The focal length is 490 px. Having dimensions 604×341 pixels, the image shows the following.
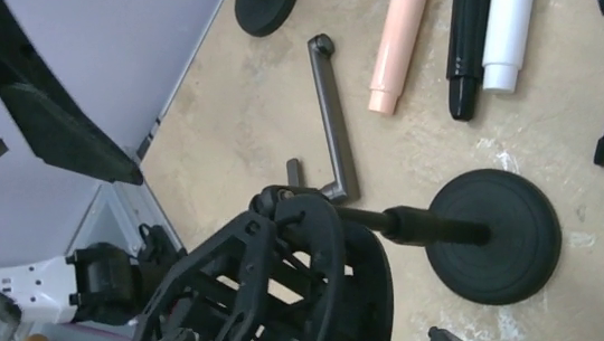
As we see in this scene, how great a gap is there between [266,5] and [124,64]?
0.330 metres

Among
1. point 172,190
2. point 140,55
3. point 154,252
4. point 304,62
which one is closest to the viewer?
point 304,62

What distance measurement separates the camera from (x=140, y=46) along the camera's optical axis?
77.0cm

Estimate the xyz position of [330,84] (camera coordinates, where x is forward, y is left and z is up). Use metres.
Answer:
(0.492, -0.029, 0.088)

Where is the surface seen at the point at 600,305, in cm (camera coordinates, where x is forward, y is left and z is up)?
(34.5, -21.4, -9.7)

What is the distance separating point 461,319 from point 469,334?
0.045 ft

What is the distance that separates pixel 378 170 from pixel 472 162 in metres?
0.095

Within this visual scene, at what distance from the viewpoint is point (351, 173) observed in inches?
18.86

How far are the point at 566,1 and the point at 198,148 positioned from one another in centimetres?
47.5

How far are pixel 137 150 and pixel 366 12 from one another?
19.33 inches

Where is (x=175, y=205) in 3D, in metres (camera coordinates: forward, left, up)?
(0.711, 0.184, -0.050)

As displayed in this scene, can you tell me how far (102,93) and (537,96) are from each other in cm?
65.8

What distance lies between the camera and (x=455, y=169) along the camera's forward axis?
0.417m

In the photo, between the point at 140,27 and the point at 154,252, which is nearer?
the point at 154,252

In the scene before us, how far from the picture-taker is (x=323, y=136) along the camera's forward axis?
0.518m

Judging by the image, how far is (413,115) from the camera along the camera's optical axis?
0.443 m

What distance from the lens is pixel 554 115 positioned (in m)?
0.361

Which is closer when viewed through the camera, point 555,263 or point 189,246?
point 555,263

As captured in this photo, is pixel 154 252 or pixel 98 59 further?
pixel 98 59

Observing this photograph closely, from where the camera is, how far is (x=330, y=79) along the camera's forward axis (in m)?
0.493

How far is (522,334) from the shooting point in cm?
38.2

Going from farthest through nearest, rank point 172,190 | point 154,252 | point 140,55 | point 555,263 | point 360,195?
1. point 140,55
2. point 172,190
3. point 154,252
4. point 360,195
5. point 555,263

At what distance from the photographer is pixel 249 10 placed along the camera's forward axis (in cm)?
57.5
